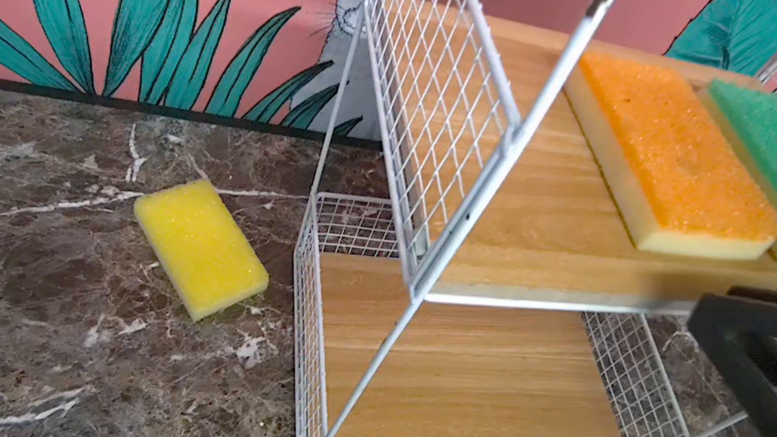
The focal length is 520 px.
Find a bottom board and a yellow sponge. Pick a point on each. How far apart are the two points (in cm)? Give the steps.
Bottom board: pixel (486, 395), depth ≈ 45.9 cm
Yellow sponge: pixel (198, 241), depth ≈ 44.6 cm
Difference across the image ≈ 27.9 cm
Depth difference = 45.9 − 44.6 = 1.3 cm
Distance = √(difference across the image² + depth difference²) = √(27.9² + 1.3²) = 27.9 cm
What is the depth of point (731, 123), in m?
0.293
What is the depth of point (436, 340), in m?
0.475
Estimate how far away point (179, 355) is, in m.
0.411
